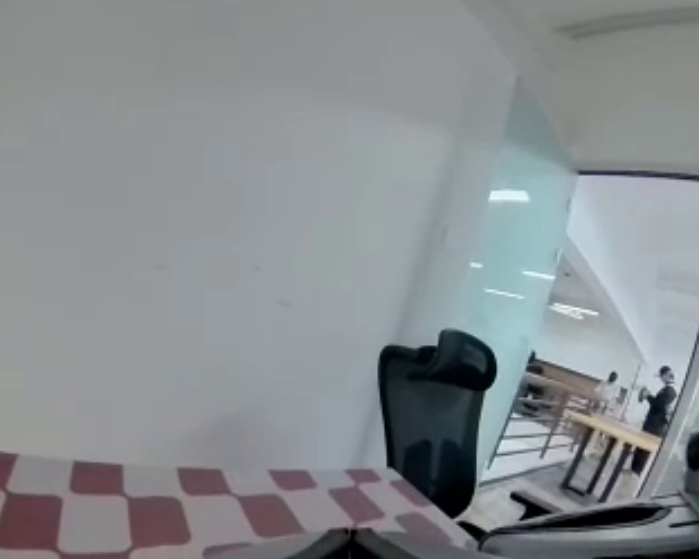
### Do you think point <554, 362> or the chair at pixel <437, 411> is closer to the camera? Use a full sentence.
When point <554, 362> and the chair at pixel <437, 411> are compared by distance to the camera, the closer is the chair at pixel <437, 411>.

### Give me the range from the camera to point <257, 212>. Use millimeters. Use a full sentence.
The range from the camera to point <257, 212> is 999 millimeters.

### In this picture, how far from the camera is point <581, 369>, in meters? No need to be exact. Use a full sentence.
From the viewpoint of this photo, point <581, 369> is 3.47 meters away.

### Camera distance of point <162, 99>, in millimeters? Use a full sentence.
Measured from the camera, point <162, 99> is 821 millimeters away.

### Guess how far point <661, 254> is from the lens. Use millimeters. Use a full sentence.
Point <661, 254> appears at a camera distance of 2088 millimeters.

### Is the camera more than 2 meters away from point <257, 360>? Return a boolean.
false

